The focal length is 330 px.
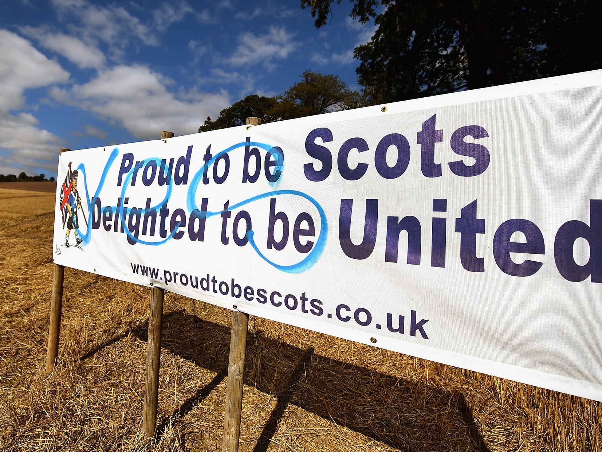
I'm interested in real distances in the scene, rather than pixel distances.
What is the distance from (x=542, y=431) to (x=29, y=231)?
472 inches

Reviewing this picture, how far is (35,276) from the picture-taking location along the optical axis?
599 centimetres

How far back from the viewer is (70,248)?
146 inches

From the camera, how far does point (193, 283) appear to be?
2.52 metres

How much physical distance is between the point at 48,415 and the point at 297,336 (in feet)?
9.61

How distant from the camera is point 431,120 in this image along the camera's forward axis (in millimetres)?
1707

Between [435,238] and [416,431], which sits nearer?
[435,238]

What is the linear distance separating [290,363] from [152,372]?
1805 millimetres

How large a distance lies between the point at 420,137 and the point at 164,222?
208 centimetres

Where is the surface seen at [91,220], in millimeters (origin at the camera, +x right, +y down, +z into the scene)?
(-2196, -64, 3411)

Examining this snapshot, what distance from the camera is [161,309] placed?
118 inches

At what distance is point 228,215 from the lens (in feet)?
7.68

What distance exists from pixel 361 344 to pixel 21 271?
6.34 m

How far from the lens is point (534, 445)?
3.09m

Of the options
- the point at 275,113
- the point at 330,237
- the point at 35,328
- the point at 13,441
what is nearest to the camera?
the point at 330,237

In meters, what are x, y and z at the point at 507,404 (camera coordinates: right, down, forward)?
(2.14, 1.84, 3.49)

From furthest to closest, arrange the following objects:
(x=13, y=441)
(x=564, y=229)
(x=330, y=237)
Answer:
(x=13, y=441) > (x=330, y=237) > (x=564, y=229)

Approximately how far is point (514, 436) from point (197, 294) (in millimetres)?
3217

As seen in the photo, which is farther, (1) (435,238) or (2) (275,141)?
(2) (275,141)

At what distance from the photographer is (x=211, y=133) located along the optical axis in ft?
8.65

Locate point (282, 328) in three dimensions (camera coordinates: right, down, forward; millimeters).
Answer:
(-288, 1561, 5114)

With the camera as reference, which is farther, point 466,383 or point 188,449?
point 466,383

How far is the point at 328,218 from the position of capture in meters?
1.95
